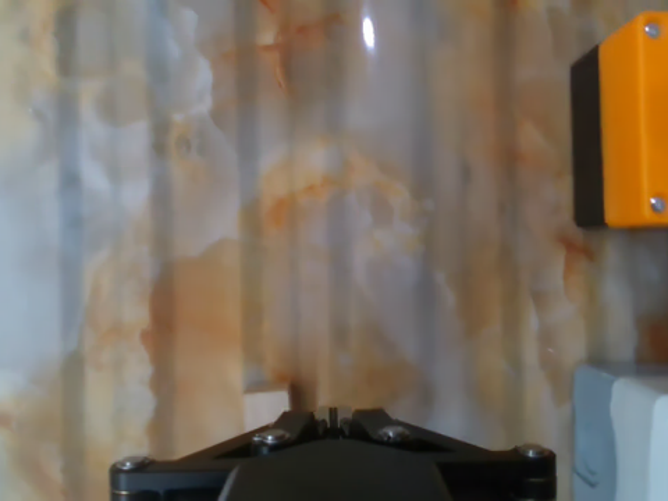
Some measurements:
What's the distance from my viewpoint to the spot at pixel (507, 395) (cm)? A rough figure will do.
about 29 cm
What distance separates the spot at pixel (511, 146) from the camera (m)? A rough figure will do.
about 0.29 m
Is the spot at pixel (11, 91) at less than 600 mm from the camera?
yes
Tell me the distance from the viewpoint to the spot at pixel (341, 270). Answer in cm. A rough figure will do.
about 29 cm
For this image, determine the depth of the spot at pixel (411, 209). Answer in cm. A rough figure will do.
about 29 cm
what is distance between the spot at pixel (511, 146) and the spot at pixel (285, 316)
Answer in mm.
about 130 mm
